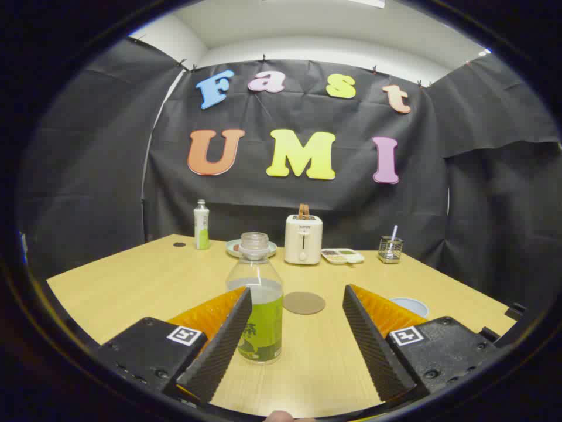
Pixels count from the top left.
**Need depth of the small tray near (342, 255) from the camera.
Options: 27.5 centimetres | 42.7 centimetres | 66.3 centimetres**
66.3 centimetres

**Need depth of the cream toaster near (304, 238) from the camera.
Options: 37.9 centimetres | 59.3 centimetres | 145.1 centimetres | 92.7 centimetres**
59.3 centimetres

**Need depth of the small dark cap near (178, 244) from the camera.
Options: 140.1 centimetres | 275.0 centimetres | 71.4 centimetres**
71.4 centimetres

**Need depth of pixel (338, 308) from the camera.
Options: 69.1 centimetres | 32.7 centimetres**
32.7 centimetres

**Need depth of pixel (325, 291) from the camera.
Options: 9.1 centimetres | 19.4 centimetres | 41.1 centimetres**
41.1 centimetres

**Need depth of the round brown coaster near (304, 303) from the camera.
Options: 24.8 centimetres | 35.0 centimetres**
35.0 centimetres

